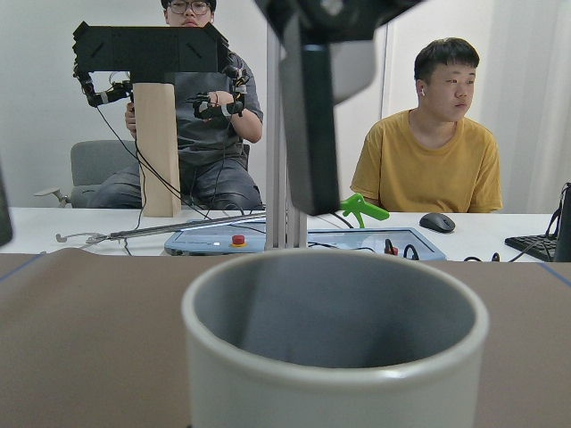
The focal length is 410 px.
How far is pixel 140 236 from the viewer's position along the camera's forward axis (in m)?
1.06

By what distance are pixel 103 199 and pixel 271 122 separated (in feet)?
3.33

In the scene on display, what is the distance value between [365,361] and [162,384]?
0.882 feet

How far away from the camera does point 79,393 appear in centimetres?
35.2

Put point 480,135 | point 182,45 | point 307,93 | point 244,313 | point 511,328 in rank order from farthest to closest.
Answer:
point 480,135, point 182,45, point 511,328, point 307,93, point 244,313

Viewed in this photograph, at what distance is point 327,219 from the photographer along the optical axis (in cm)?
121.0

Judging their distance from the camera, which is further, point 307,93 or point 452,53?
point 452,53

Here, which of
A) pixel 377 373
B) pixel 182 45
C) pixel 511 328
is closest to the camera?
pixel 377 373

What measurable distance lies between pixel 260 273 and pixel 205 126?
1.53 metres

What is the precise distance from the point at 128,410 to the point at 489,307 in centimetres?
42.3

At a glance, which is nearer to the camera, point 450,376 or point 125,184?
point 450,376

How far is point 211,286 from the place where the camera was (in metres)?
0.14

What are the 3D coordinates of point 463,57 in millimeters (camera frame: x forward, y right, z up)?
(1170, 502, 441)

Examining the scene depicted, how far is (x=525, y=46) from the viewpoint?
7.812 feet

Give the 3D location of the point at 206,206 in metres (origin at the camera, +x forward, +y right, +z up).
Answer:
(1.518, -0.295, 0.023)

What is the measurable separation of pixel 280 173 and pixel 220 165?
1.02 meters

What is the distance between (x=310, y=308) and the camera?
0.16 m

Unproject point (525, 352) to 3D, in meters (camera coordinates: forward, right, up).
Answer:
(0.420, 0.243, -0.143)

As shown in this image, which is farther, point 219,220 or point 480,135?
point 480,135

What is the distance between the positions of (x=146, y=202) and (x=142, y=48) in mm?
441

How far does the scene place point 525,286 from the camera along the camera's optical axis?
0.57 m

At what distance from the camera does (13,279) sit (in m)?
0.57

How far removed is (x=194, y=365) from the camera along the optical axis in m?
0.10
